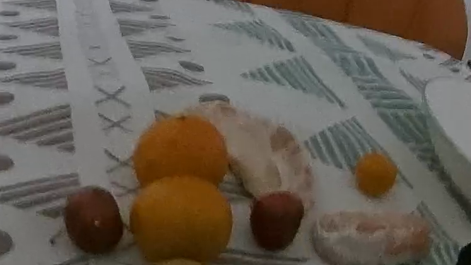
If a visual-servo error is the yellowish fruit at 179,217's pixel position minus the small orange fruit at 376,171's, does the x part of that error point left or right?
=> Left
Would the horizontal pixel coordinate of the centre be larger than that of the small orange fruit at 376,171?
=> No
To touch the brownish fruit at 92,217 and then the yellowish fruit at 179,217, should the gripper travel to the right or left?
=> Right
